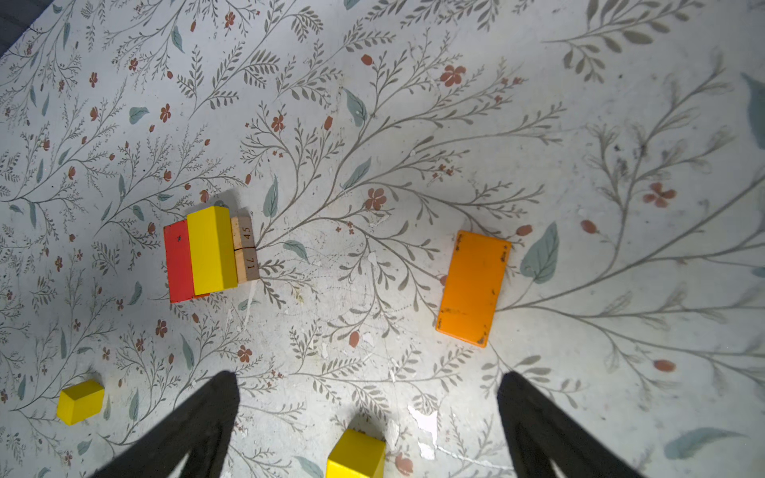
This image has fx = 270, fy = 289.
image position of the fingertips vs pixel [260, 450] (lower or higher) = higher
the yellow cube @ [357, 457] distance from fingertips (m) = 0.107
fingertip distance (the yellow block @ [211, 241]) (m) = 0.167
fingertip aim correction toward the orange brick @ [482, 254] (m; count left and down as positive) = -0.066, -0.009
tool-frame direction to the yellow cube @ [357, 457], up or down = down
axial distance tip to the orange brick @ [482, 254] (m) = 0.068
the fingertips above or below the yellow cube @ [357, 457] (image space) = above
